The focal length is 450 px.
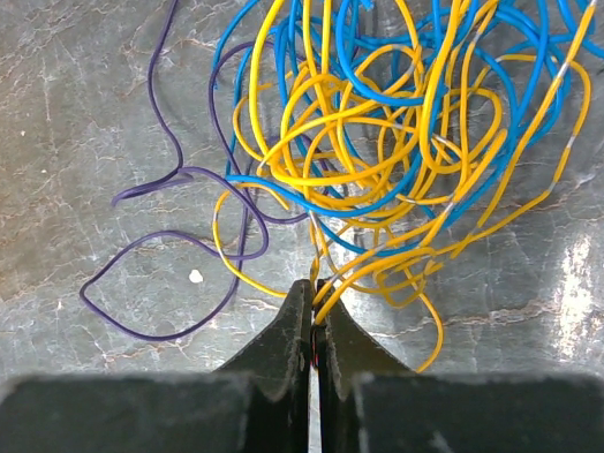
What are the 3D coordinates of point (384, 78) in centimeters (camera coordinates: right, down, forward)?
(2.9, -5.3, 16.1)

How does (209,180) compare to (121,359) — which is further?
(121,359)

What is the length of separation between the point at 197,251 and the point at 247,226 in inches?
1.17

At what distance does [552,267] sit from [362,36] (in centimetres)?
10.2

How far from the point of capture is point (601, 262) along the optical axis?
0.443 feet

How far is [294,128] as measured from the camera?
0.441 feet

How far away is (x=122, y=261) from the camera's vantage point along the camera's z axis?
0.23 metres

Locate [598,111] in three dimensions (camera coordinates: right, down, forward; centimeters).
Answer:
(9.0, -3.5, 13.2)

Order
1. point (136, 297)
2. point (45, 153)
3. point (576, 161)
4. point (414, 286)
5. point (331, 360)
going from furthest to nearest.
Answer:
point (45, 153) > point (136, 297) > point (414, 286) > point (576, 161) > point (331, 360)

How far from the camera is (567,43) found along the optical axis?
0.435ft

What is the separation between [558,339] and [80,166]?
228 millimetres

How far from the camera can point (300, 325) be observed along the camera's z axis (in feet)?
0.34

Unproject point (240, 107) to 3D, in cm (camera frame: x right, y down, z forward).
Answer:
(-2.5, -4.8, 18.6)

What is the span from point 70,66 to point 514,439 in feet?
0.85

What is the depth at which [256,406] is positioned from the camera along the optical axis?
0.04 metres

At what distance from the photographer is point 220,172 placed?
195mm

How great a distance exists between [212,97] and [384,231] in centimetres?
9.4

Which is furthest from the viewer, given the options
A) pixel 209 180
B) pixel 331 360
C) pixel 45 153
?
pixel 45 153

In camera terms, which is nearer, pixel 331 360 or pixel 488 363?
pixel 331 360

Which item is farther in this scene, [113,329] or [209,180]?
[113,329]

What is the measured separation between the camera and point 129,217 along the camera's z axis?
0.22 m

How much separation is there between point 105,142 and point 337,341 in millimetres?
180

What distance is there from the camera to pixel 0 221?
0.27 meters
